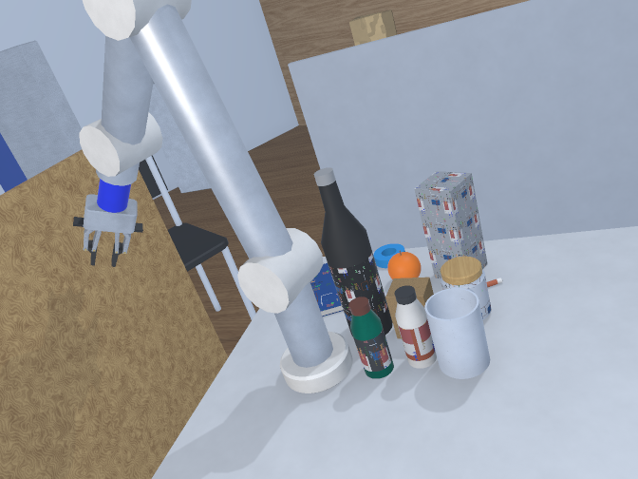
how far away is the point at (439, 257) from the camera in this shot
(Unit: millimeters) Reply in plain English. Seen from the camera, the point at (439, 257) lies at a depth of 975 millimeters.
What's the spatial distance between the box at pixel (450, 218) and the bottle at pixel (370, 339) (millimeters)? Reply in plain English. The distance from the box at pixel (450, 218) to the bottle at pixel (370, 339) is 267 millimeters.
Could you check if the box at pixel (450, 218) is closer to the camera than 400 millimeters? no
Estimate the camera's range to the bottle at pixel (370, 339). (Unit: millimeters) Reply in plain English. Along the camera's viewing axis, the bottle at pixel (370, 339) is 784 millimeters out.
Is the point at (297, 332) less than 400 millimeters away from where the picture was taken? no
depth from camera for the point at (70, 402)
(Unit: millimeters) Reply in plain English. The distance between the camera and the point at (70, 402) comes out to 1030 millimeters.
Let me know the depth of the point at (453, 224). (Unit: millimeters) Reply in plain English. The point at (453, 224) is at a depth of 911 millimeters.
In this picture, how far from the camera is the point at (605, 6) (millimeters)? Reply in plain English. Along the camera's viewing axis, the point at (605, 6) is 1105 millimeters out.
